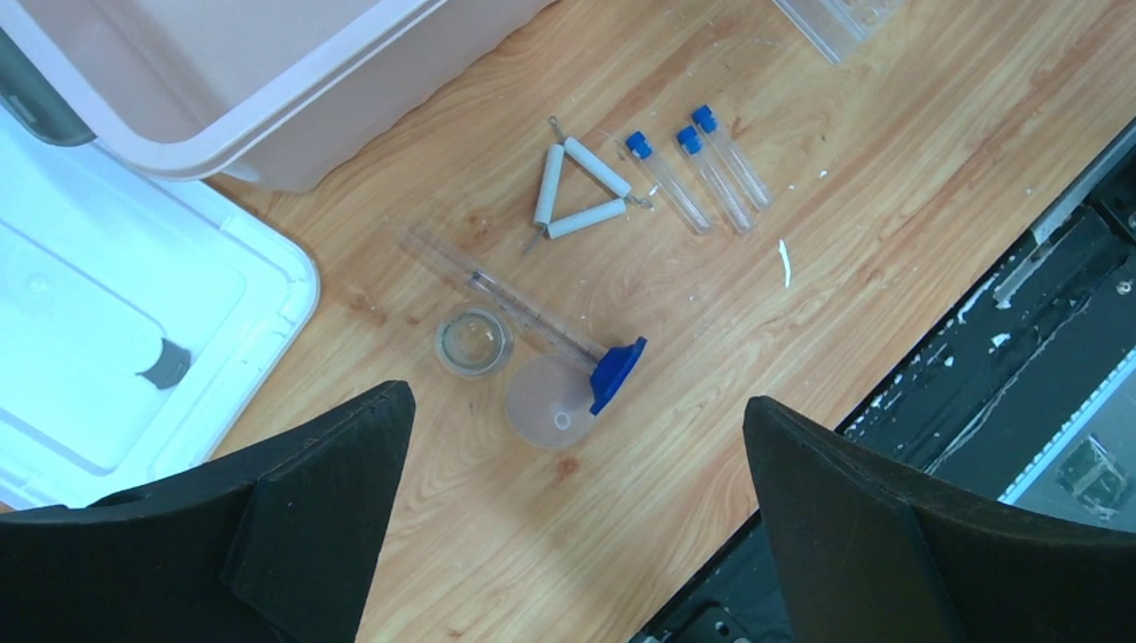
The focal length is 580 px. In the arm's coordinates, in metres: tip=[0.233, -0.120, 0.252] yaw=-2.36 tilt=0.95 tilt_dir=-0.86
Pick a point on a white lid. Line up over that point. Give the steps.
White lid: at (148, 271)
Where the gripper would land: (547, 380)
Error right in the picture ≈ -0.254 m
Error up in the picture ≈ 0.065 m
Picture right, in the arm's axes = (cos(yaw), sin(yaw)) = (cos(-2.36), sin(-2.36)) = (-0.710, -0.704)
Picture up, in the arm's axes = (-sin(yaw), cos(yaw)) = (0.704, -0.710)
Move = error right × picture right + error up × picture up = -0.254 × (-0.710, -0.704) + 0.065 × (0.704, -0.710) = (0.226, 0.133) m
New position = tip + move = (0.233, -0.120) + (0.226, 0.133) = (0.459, 0.013) m
Distance to move = √(0.226² + 0.133²) = 0.262 m
Already lined up (within 0.02 m)? 0.262 ≥ 0.02, so no
